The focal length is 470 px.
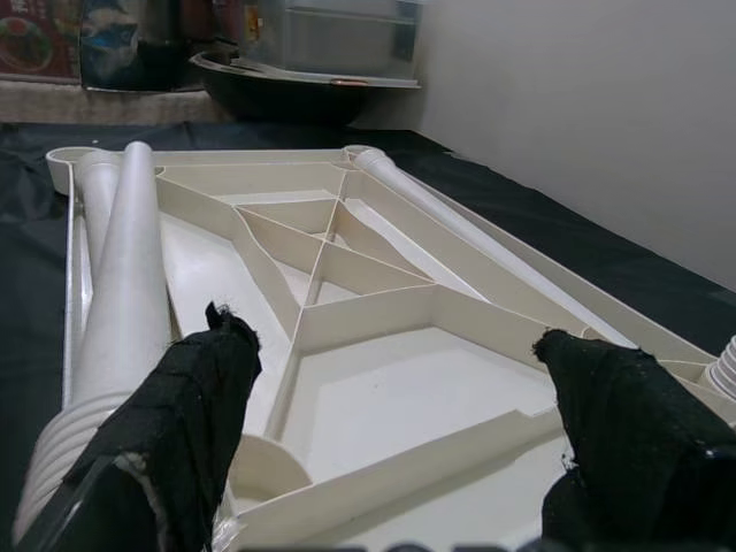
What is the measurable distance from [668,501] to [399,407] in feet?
0.600

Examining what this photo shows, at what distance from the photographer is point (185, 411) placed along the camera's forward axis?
2.68 inches

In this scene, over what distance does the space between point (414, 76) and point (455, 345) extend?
708 millimetres

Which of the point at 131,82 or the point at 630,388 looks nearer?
the point at 630,388

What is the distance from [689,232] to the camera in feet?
1.794

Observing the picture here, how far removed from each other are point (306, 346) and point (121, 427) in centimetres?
20.7

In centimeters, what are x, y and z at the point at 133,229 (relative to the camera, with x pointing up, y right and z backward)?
(2.8, -14.3, -28.1)

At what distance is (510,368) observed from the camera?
28.5 centimetres

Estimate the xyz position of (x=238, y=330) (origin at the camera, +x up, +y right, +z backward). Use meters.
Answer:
(-0.012, -0.028, -0.099)

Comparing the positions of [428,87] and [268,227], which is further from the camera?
[428,87]

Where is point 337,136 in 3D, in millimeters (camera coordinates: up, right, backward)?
(240, -60, -806)

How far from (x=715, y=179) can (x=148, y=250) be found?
1.896 feet

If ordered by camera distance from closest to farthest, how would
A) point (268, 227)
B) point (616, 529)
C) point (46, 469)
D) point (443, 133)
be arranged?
point (616, 529), point (46, 469), point (268, 227), point (443, 133)

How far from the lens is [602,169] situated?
63.0 centimetres

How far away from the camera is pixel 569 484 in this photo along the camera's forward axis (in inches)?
3.39

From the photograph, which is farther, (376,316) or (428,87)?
(428,87)

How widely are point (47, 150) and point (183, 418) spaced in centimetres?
63.6

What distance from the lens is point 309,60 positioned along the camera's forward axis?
779 millimetres

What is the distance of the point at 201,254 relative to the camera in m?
0.361

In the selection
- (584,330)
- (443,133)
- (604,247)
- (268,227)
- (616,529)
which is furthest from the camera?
(443,133)

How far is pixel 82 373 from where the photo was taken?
0.172m

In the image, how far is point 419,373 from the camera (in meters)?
0.270

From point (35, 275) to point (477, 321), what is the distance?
299 mm
